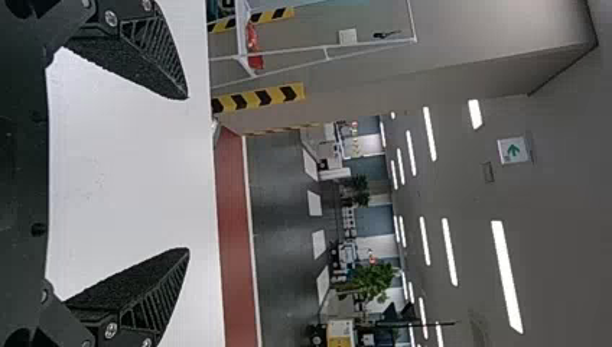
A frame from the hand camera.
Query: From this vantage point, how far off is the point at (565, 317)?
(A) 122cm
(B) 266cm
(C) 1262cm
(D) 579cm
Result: B
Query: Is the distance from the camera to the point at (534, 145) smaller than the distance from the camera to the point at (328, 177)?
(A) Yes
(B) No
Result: A
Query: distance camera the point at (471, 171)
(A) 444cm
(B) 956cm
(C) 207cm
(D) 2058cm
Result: A
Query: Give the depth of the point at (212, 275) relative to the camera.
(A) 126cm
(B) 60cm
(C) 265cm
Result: B
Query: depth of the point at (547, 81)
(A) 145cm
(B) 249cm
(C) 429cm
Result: B
